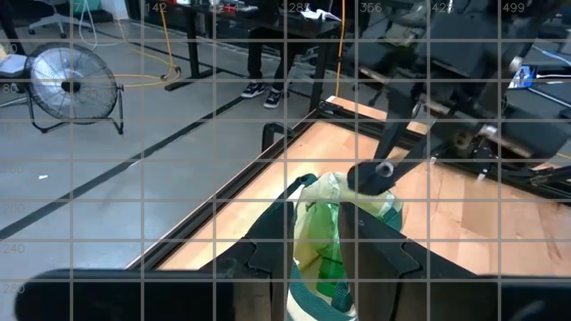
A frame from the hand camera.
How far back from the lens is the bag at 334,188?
~35.1 cm

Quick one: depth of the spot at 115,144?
~207.3 cm

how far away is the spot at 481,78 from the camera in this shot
~22.2 cm

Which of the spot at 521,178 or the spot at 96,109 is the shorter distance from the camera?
the spot at 521,178

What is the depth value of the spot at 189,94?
~283.2 cm

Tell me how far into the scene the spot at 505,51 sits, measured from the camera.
~19.6 cm

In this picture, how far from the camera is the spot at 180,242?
~44.2 cm

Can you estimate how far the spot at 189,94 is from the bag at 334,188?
~277.5 cm

